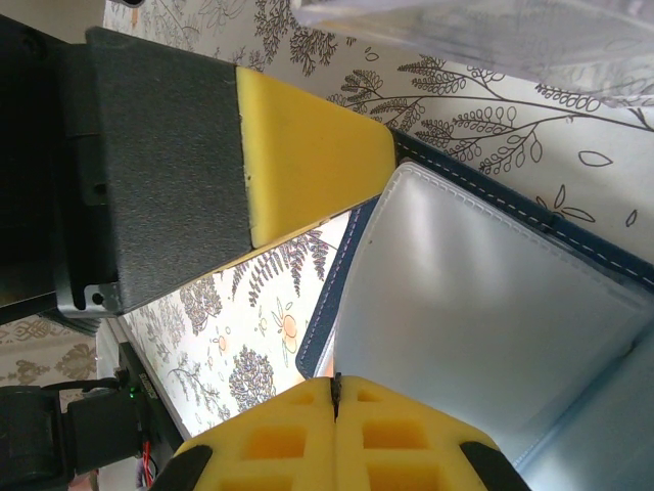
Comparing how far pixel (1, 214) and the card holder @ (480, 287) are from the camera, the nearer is pixel (1, 214).
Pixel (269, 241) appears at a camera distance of 3 inches.
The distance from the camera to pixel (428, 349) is 5 inches.
